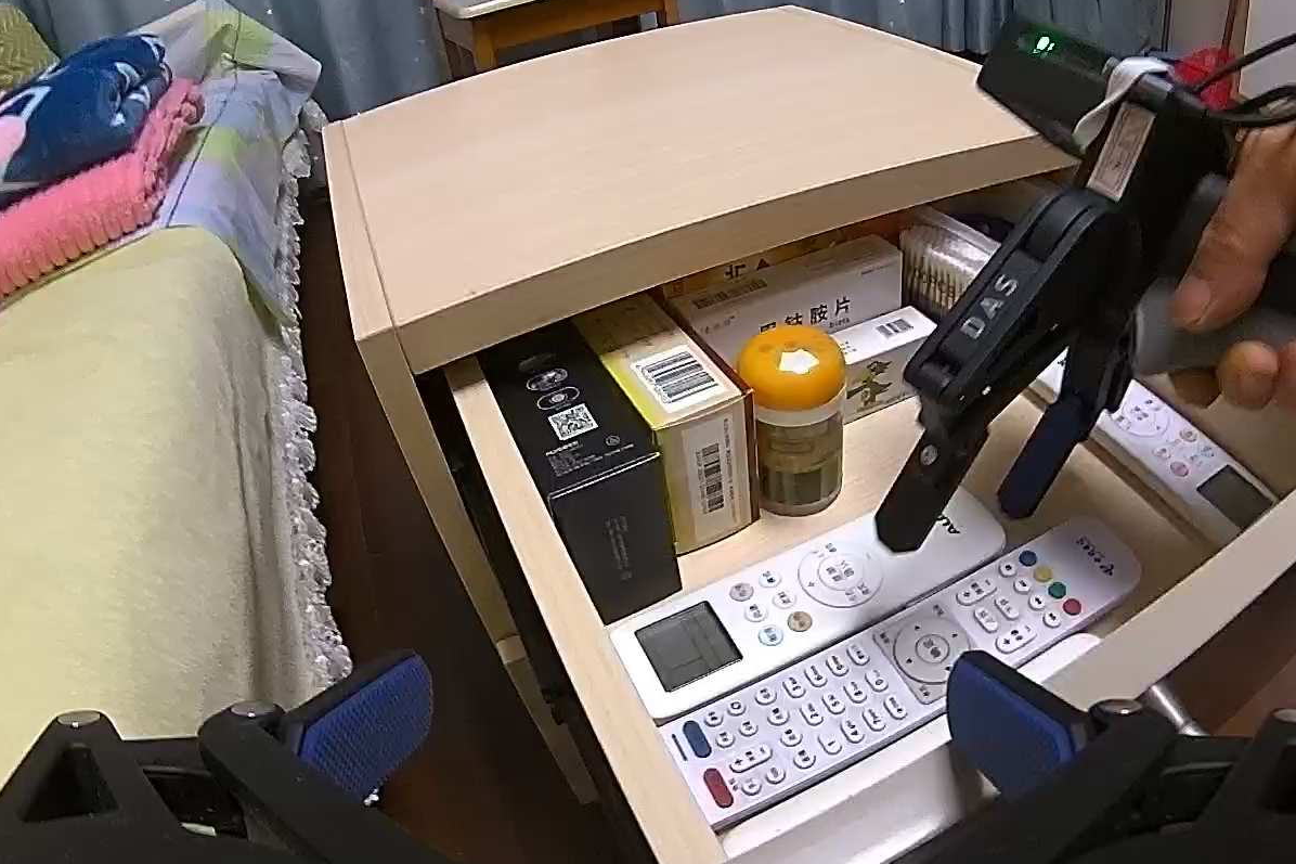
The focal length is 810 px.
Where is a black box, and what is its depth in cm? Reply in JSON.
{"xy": [583, 440], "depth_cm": 31.2}
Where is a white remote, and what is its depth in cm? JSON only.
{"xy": [752, 748], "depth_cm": 27.8}
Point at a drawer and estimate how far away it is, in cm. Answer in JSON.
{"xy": [896, 797], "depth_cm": 14.7}
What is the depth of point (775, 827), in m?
0.259
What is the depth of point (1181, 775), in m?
0.079
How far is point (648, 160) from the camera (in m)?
0.400
